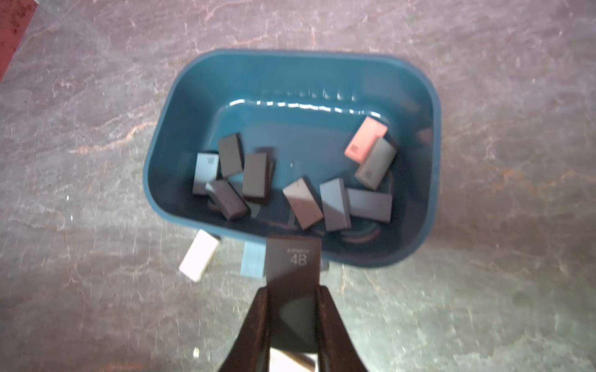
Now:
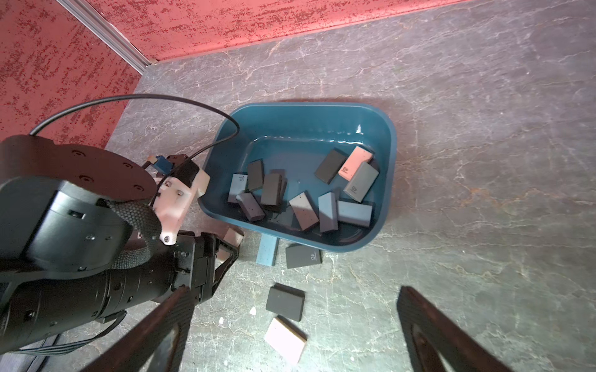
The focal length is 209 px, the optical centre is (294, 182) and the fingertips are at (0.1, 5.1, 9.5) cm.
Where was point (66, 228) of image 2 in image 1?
out of view
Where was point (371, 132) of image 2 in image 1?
[388, 98]
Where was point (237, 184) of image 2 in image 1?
[204, 168]
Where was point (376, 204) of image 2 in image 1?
[397, 193]
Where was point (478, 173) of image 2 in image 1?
[510, 152]
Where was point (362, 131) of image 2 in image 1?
[374, 96]
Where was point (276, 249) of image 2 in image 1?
[267, 255]
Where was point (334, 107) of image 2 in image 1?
[344, 60]
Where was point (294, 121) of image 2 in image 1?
[284, 80]
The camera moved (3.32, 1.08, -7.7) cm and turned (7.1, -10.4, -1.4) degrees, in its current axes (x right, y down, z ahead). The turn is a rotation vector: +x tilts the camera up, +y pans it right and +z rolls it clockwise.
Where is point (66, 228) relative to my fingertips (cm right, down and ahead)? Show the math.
In image 1: out of view, so can't triangulate
Depth by eye: about 11.8 cm
Right of the camera = (x - centre x) * depth / focal length = (66 - 294) * 11.8 / 209 = -12.9 cm
Down from the camera = (y - centre y) * depth / focal length = (228 - 182) * 11.8 / 209 = 2.6 cm
From the fingertips = (right, down, depth) - fingertips = (-12.9, 2.6, 11.8) - (0.1, 5.1, 9.5) = (-13.0, -2.5, 2.3) cm
Between the fingers? no
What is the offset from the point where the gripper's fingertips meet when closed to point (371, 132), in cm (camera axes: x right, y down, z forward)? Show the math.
In image 1: (388, 98)
Lens distortion: small
Without the rotation = (388, 98) rotated by (-7.1, 10.4, 1.4) degrees = (435, 123)
Shift in x = 435 - 371 = 64 px
Pixels from centre = 435 - 294 = 141 px
Depth = (focal length * move right - pixels from centre * move ahead) / shift = (209 * 3.32 - 141 * (-7.7)) / 64 = (693.88 - (-1085.7)) / 64 = 1779.58 / 64 = 27.8 cm
Right of the camera: about 10.3 cm
Down from the camera: about -6.2 cm
From the fingertips = (right, down, depth) - fingertips = (10.3, -6.2, 27.8) - (0.1, 5.1, 9.5) = (10.2, -11.3, 18.3) cm
Between the fingers? no
